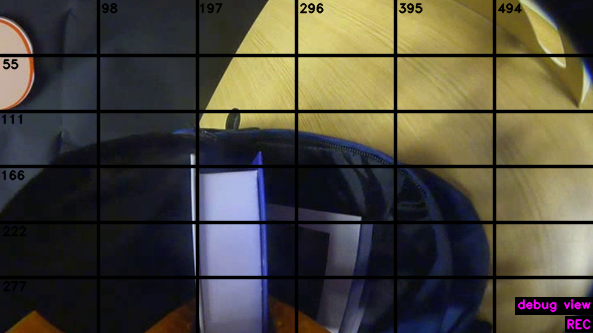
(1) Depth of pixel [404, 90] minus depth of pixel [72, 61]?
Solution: -82 millimeters
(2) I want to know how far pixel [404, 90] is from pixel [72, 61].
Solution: 502 millimeters
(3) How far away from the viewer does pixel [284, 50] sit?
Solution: 354 millimeters
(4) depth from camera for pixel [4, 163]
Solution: 323 millimeters
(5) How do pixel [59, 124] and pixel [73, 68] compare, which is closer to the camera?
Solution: pixel [73, 68]
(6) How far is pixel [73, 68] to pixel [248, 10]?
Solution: 340 millimeters
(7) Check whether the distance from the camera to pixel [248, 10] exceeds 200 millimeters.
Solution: yes
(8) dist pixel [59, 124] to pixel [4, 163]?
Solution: 206 millimeters
